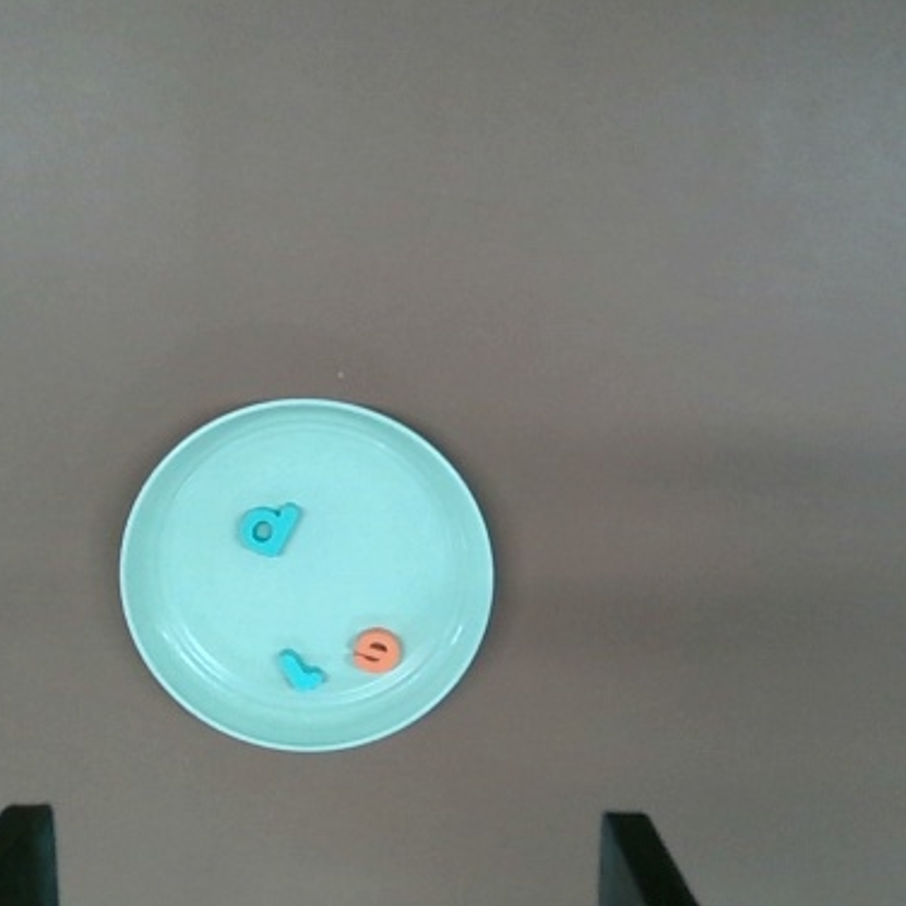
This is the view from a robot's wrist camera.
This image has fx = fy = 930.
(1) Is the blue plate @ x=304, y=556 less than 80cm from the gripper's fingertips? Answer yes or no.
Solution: Yes
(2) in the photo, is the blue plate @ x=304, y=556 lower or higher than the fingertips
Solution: Higher
